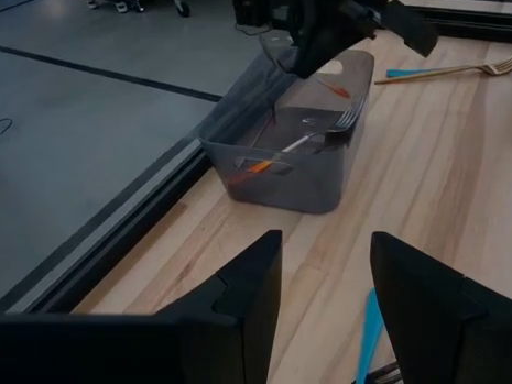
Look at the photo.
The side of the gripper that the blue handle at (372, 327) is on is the right.
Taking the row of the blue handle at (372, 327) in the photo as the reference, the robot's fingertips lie above it.
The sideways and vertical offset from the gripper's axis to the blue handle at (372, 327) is 43 millimetres right and 132 millimetres down.
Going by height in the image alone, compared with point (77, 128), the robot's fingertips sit lower.
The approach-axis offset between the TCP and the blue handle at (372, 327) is 118 millimetres.
